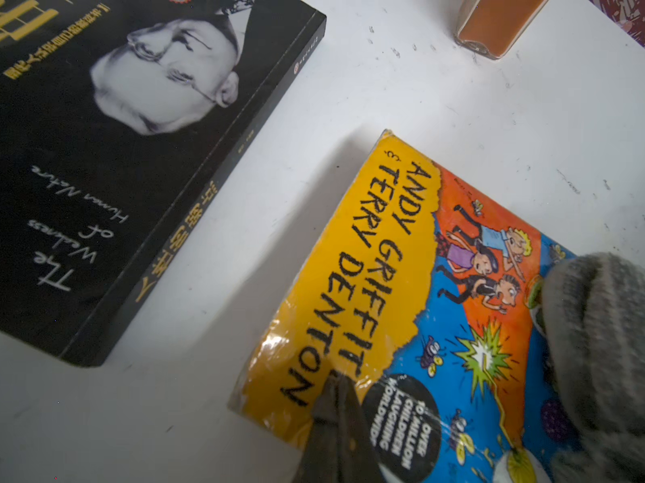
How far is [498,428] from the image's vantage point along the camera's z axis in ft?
0.31

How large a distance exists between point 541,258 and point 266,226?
0.437ft

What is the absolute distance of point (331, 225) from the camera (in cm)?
10.8

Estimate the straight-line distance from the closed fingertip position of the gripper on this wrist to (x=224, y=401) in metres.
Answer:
0.04

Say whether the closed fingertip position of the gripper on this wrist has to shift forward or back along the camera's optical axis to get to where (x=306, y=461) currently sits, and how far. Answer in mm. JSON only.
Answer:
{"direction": "back", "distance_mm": 32}

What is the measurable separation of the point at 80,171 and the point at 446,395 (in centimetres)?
15.5

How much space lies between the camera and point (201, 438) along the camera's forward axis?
0.10 m

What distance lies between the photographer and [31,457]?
92 mm

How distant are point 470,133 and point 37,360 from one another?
0.751 ft

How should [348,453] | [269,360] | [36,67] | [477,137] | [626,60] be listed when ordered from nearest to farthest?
1. [348,453]
2. [269,360]
3. [36,67]
4. [477,137]
5. [626,60]

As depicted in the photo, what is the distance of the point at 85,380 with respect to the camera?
0.330ft

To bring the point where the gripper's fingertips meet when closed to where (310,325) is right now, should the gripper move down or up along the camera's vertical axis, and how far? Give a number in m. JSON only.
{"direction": "up", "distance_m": 0.023}

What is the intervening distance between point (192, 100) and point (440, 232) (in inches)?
4.90

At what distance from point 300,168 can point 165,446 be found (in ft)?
0.39

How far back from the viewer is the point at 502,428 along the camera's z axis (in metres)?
0.10

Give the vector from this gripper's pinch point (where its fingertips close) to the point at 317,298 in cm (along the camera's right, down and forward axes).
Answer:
(-0.6, -3.0, 0.0)

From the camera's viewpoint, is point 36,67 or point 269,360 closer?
point 269,360

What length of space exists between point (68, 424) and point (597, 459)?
0.605ft

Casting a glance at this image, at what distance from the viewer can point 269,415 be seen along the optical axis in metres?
0.08

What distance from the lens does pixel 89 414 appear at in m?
0.10

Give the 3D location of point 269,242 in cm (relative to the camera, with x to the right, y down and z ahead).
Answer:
(-2.4, 0.0, 12.5)

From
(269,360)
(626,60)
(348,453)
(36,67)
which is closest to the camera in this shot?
(348,453)

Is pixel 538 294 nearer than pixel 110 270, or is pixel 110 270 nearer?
pixel 110 270

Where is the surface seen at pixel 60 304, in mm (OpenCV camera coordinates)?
(-85, 19, 93)

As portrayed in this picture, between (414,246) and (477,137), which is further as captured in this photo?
(477,137)

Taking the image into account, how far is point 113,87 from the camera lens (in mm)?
118

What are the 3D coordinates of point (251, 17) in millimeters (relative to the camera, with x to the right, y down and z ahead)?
(-38, -113, 146)
